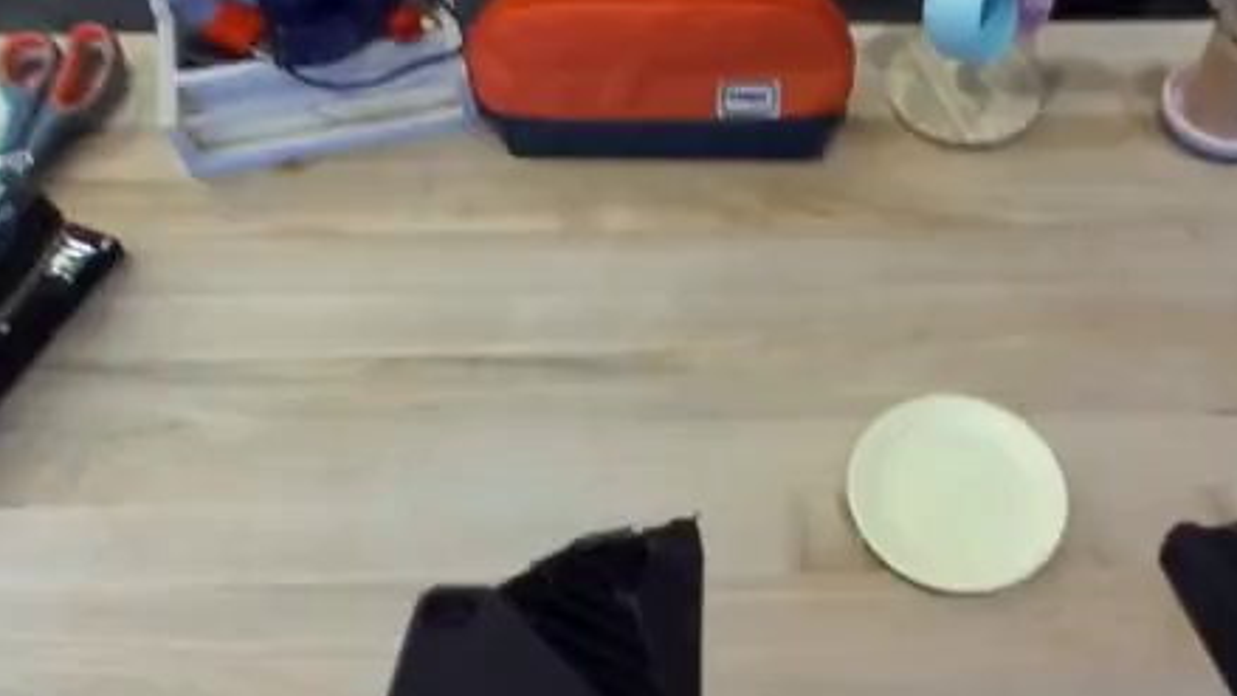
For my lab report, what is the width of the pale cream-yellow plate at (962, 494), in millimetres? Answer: 118 millimetres
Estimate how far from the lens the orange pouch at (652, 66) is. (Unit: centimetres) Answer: 60.5 centimetres
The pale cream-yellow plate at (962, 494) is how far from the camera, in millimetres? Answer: 543 millimetres
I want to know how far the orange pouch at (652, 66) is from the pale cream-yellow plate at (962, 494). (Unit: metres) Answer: 0.308 metres
